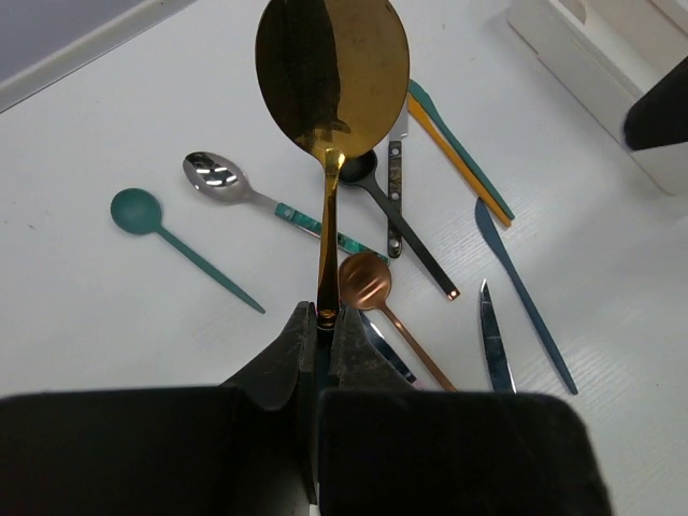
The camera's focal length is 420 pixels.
Q: The gold spoon seen at (331, 75) vs the table seen at (98, 334): is the first one nearer the camera?
A: yes
Q: How much is the distance from the gold spoon seen at (331, 75) to the table seen at (98, 334)?
A: approx. 35.2cm
Q: For the log: distance between the spot at (255, 328) and the spot at (641, 361)?
A: approx. 33.0cm
Q: Work out whether the spot at (151, 186) or the spot at (641, 361) is the more distant one.
A: the spot at (151, 186)
Q: What's the z-distance of the spot at (255, 328) from the camera?
A: approx. 36.8cm
Q: Give me the depth of the spot at (341, 219).
A: approx. 39.1cm
Q: What's the range from the camera to the spot at (515, 167)?
A: approx. 40.0cm
Q: From the camera, how far is the spot at (669, 368)?
A: approx. 34.9cm
